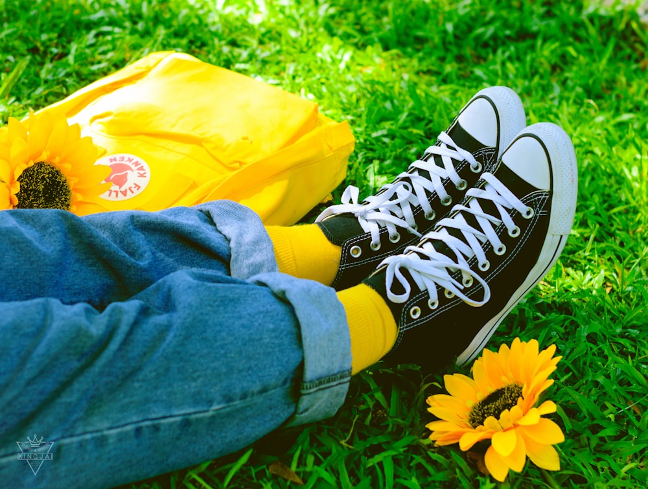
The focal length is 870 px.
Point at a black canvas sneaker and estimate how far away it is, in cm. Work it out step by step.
Pixel: (483, 253)
Edge pixels: (397, 362), (570, 140)
Apparent size = √((570 - 397)² + (362 - 140)²) = 281 px
True size ≈ 25.9 cm
Depth = focal length × true size / apparent size = 870 × 25.9 / 281 = 80.2 cm
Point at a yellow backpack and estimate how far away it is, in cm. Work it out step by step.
Pixel: (208, 140)
Edge pixels: (40, 111), (346, 166)
Apparent size = √((346 - 40)² + (166 - 111)²) = 311 px
True size ≈ 32.3 cm
Depth = focal length × true size / apparent size = 870 × 32.3 / 311 = 90.4 cm
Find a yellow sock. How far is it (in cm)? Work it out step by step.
Pixel: (367, 325)
Edge pixels: (361, 284), (373, 363)
Apparent size = √((373 - 361)² + (363 - 284)²) = 80 px
True size ≈ 6.8 cm
Depth = focal length × true size / apparent size = 870 × 6.8 / 80 = 74.0 cm
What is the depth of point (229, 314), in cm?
65.7
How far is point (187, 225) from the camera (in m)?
0.740
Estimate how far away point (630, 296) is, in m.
0.892
